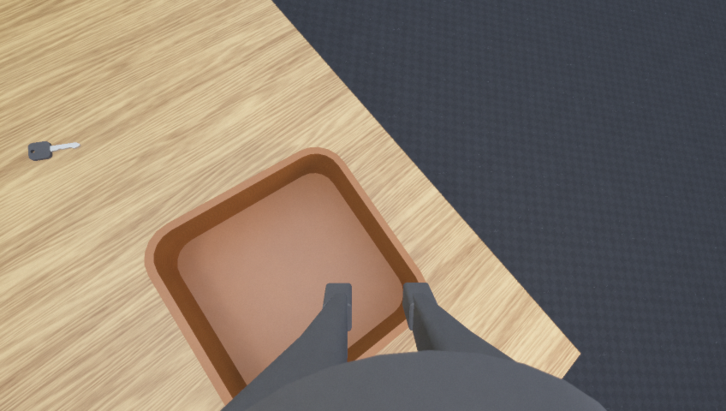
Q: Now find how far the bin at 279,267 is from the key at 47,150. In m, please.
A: 0.28 m.
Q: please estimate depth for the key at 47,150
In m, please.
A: 0.36 m.
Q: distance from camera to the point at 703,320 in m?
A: 1.27 m.
